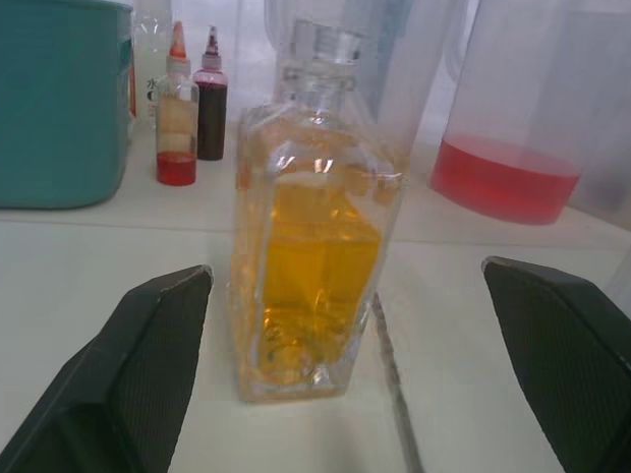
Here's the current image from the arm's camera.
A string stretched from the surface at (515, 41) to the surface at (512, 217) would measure 182 millimetres.
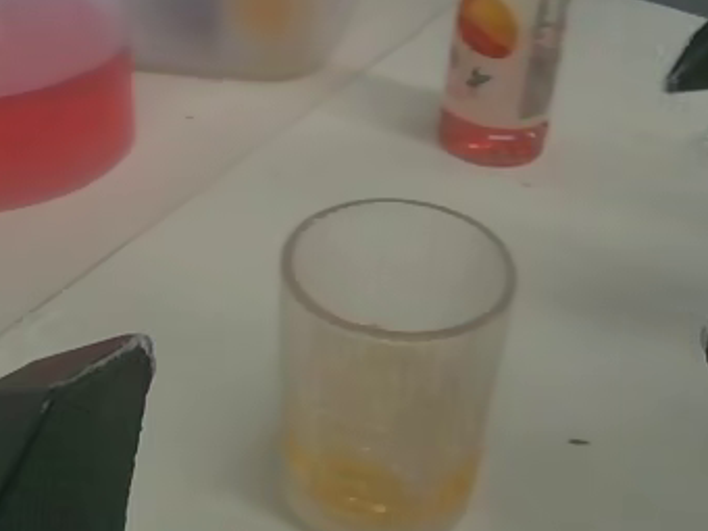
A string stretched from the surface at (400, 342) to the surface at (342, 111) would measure 329 millimetres.
